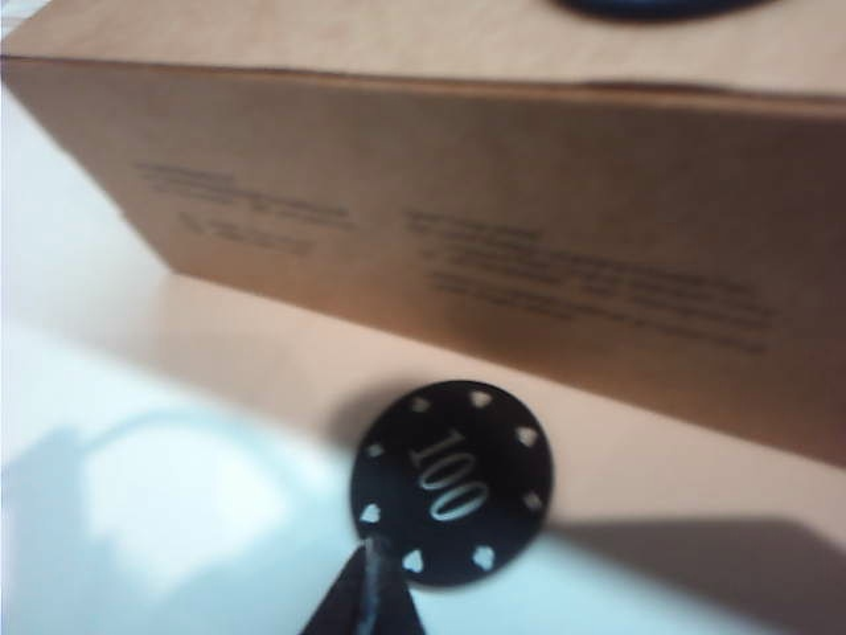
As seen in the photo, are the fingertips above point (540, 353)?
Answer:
no
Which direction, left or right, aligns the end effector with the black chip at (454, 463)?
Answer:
right
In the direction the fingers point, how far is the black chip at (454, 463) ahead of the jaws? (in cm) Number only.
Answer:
1.9
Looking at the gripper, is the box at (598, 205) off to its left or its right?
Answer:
right
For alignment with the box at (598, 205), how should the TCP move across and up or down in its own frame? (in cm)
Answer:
right 3.0 / up 5.3
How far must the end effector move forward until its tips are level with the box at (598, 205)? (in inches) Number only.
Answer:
0.5
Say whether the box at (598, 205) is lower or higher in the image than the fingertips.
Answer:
higher
